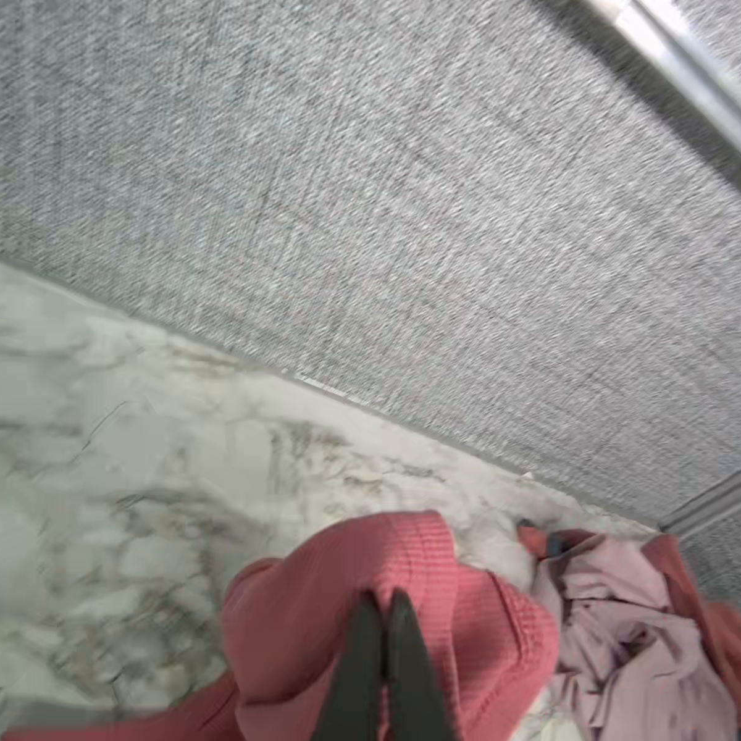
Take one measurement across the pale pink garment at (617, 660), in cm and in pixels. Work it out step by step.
Physical size ≈ 16.1 cm
Edges: (551, 692), (695, 623)
Size in pixels = √((695 − 551)² + (692 − 623)²) = 160 px
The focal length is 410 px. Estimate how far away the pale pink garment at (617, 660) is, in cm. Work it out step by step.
Distance = focal length × physical size ÷ size in pixels = 410 × 16.1 ÷ 160 = 41.3 cm
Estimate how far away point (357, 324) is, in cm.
54.8
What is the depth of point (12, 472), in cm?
32.4
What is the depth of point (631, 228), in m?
0.476
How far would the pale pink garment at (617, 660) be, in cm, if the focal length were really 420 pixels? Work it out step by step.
Distance = focal length × physical size ÷ size in pixels = 420 × 16.1 ÷ 160 = 42.3 cm
